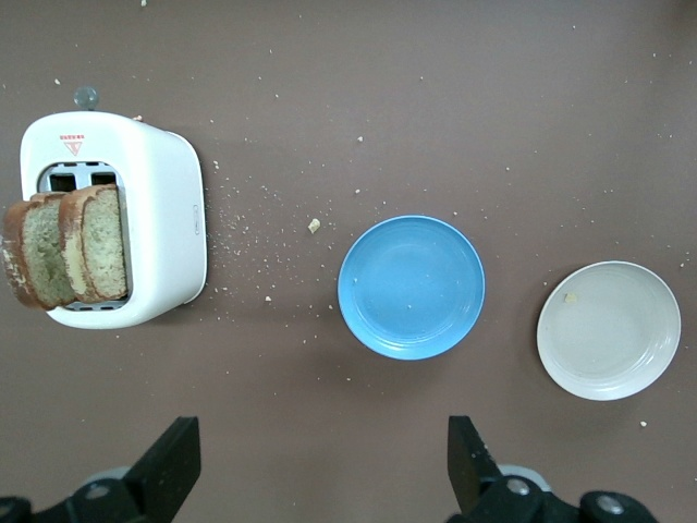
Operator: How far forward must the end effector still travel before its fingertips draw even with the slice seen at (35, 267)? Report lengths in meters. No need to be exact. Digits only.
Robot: 0.21
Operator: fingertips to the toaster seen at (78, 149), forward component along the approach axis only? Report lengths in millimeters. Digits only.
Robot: 261
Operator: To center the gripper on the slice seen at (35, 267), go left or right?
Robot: left
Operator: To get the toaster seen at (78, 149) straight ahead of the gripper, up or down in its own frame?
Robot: up
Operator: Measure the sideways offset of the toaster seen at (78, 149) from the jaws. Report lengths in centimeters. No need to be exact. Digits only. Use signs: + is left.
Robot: +26
